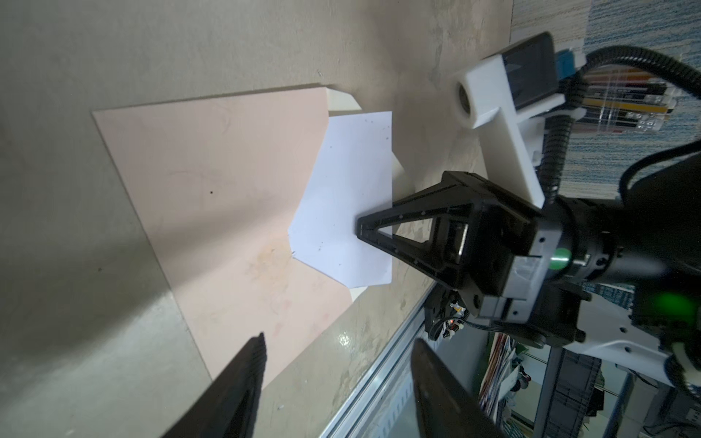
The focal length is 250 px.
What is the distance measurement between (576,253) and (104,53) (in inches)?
9.92

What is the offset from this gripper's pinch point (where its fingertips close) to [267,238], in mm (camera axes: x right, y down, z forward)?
(-40, -36, 50)

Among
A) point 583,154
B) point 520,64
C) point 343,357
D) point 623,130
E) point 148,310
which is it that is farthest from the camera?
point 583,154

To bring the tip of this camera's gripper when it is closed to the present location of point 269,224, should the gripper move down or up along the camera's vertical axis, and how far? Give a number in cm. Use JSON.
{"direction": "up", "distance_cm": 4.4}

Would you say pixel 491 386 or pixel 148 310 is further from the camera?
pixel 491 386

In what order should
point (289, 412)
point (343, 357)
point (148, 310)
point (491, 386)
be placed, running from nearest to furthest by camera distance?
1. point (148, 310)
2. point (289, 412)
3. point (343, 357)
4. point (491, 386)

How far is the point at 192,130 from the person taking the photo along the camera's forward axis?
0.109m

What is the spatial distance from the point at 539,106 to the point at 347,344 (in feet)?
0.699

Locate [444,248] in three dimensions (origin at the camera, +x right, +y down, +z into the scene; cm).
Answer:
(7.6, 2.4, 17.3)

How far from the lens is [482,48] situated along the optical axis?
35.2cm

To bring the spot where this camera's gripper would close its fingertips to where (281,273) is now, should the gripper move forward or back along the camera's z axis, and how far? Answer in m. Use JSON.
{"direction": "forward", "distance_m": 0.061}

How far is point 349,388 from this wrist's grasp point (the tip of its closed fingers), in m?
0.178

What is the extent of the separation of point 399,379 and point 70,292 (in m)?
0.336

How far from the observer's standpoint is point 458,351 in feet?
1.642

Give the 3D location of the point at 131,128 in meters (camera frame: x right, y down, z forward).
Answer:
(-0.079, -0.030, 0.094)

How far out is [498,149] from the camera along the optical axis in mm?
157

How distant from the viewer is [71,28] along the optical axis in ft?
0.261

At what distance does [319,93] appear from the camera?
15.5cm

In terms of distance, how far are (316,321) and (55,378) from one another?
132 mm

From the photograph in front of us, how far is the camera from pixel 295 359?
0.177m

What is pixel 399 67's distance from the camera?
0.213 metres

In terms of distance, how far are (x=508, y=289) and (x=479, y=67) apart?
0.117 metres

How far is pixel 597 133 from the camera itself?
0.449 metres

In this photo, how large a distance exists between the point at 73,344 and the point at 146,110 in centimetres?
8.8

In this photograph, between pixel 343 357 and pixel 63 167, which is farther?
pixel 343 357

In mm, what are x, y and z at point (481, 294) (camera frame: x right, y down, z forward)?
(87, 47, 147)

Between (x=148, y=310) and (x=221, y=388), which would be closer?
(x=221, y=388)
